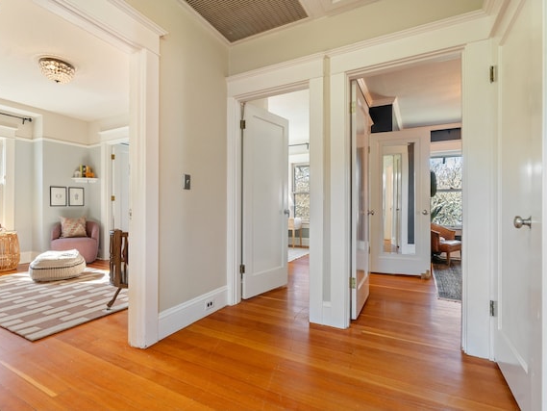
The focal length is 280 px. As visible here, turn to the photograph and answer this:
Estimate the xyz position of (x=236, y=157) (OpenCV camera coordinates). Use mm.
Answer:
(-379, -482, 2798)

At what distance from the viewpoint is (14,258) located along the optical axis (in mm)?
4208

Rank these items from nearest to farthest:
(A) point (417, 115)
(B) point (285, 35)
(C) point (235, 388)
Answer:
(C) point (235, 388) → (B) point (285, 35) → (A) point (417, 115)

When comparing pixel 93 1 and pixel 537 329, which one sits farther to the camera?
pixel 93 1

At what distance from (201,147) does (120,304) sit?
1.79 m

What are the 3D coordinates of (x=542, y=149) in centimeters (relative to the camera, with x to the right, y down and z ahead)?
(98, -20, 106)

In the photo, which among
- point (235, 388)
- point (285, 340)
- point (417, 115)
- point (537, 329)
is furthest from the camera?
point (417, 115)

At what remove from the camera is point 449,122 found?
5.79m

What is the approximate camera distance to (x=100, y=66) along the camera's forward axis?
3.25 meters

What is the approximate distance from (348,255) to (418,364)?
861 mm

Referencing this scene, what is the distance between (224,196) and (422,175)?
2966mm

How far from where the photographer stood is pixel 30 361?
68.7 inches

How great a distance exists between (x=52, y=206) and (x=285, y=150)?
14.1 feet

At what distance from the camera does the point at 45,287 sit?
3.34m

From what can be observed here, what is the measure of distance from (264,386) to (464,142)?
1.98 meters

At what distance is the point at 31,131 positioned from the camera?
480cm

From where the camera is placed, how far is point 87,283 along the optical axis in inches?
139

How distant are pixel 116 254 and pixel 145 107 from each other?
56.2 inches

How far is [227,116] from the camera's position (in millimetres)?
2797

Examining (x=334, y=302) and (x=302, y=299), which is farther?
(x=302, y=299)

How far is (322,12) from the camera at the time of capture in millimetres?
2360

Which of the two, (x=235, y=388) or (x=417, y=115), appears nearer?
(x=235, y=388)

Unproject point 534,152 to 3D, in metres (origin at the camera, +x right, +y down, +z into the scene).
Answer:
(1.06, -0.22, 1.19)
